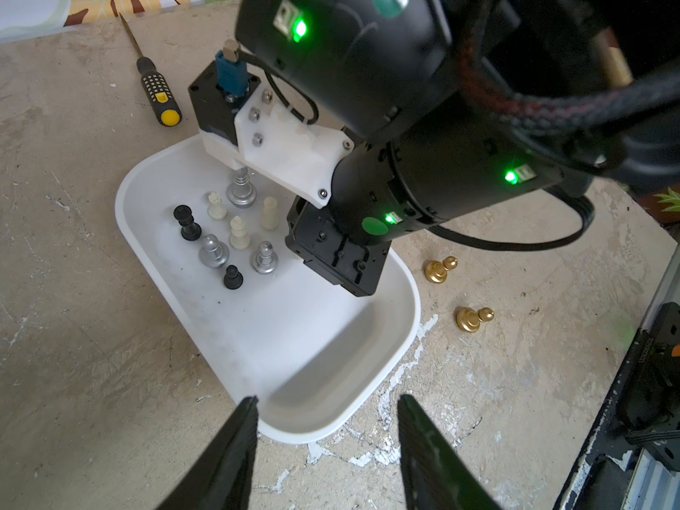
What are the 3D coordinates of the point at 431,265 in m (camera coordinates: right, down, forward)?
(0.102, 0.011, 0.326)

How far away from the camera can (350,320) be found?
11.25 inches

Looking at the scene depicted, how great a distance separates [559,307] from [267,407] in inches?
14.23

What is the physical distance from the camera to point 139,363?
0.230 m

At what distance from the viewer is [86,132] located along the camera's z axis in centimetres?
29.1

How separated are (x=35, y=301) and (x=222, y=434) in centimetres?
26.7

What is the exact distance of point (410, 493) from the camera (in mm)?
84

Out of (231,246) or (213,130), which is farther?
(231,246)

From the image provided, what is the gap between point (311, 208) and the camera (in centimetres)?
16.9

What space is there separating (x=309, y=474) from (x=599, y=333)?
37.8 centimetres

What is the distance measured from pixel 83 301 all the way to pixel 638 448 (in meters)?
0.566

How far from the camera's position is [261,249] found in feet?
0.893

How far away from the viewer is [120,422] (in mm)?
214

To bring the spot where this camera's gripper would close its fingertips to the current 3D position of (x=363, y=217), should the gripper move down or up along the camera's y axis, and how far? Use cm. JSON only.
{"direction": "up", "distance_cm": 6.8}

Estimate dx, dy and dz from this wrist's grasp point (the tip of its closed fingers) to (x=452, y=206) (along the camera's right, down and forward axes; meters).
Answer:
(0.052, -0.069, 0.029)

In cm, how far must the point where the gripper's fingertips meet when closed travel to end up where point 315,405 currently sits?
16.2

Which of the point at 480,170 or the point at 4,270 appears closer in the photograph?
the point at 480,170

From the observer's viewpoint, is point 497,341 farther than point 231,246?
Yes

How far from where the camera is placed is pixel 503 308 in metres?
0.343

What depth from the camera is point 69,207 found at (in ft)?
0.852

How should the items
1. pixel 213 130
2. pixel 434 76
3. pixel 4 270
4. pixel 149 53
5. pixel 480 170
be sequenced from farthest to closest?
1. pixel 149 53
2. pixel 4 270
3. pixel 213 130
4. pixel 480 170
5. pixel 434 76

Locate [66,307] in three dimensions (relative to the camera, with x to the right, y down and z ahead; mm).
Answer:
(-228, 41, 231)

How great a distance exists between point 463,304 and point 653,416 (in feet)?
0.771

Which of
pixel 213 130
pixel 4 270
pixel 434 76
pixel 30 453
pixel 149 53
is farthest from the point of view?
pixel 149 53

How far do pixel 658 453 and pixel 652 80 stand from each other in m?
0.430

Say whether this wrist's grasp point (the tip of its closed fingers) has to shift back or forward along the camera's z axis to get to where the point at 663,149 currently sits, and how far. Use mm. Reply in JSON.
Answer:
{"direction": "back", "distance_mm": 24}

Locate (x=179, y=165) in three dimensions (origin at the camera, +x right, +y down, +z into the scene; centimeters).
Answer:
(-14.3, -7.5, 24.9)
